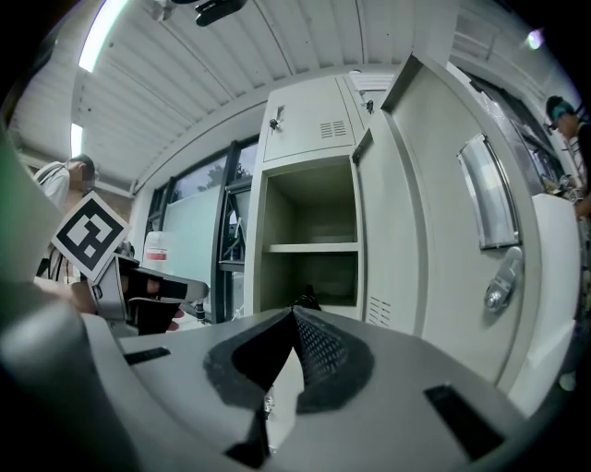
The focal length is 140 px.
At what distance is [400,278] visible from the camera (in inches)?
5.96

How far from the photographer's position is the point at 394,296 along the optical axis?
6.25 inches

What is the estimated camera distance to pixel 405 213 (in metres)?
0.143

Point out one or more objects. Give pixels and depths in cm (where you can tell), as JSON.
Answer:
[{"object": "flat metal shelf", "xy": [309, 248], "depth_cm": 34.3}, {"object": "shiny curved handle", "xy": [489, 198]}]

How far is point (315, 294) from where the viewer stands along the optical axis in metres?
0.633

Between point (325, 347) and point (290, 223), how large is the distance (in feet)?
1.849

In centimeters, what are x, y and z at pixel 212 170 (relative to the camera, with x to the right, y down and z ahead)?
(-113.0, -89.9, 162.6)

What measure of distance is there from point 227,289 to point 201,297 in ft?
4.509

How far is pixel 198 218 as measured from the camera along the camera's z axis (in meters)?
1.532

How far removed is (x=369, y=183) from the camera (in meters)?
0.242

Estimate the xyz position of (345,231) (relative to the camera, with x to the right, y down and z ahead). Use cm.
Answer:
(23.1, -2.0, 62.6)

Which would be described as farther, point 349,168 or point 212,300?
point 212,300

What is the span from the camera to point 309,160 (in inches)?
12.87

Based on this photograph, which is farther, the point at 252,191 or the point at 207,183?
the point at 207,183

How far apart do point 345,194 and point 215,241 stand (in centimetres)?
124.1

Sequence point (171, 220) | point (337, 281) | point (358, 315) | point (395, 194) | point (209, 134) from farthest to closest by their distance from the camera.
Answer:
point (171, 220)
point (209, 134)
point (337, 281)
point (358, 315)
point (395, 194)

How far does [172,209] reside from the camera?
1.856 m

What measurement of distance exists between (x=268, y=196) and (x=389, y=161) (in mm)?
330
